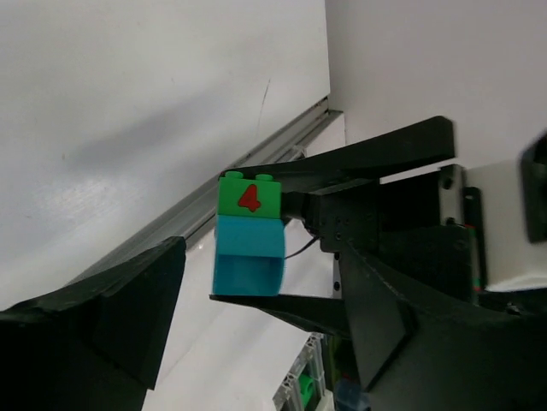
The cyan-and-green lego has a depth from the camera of 157 mm.
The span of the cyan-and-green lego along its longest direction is 58 mm.
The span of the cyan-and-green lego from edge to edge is 33 mm.
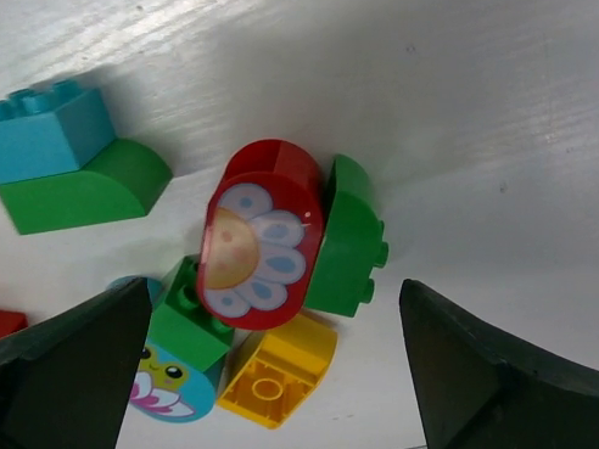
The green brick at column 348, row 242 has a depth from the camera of 154 mm.
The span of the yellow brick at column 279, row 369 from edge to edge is 37 mm.
